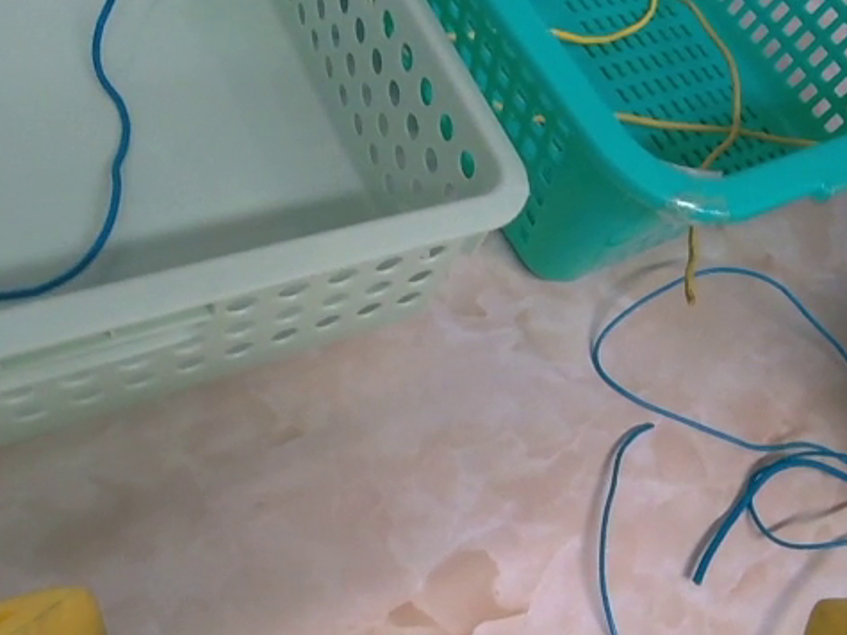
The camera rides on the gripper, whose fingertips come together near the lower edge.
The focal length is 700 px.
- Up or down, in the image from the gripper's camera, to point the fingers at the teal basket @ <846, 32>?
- up
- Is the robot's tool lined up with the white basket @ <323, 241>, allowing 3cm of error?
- no
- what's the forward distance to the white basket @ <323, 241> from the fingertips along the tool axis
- 9.7cm
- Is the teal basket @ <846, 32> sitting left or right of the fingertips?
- right
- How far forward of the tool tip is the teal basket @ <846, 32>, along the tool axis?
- 31.1cm
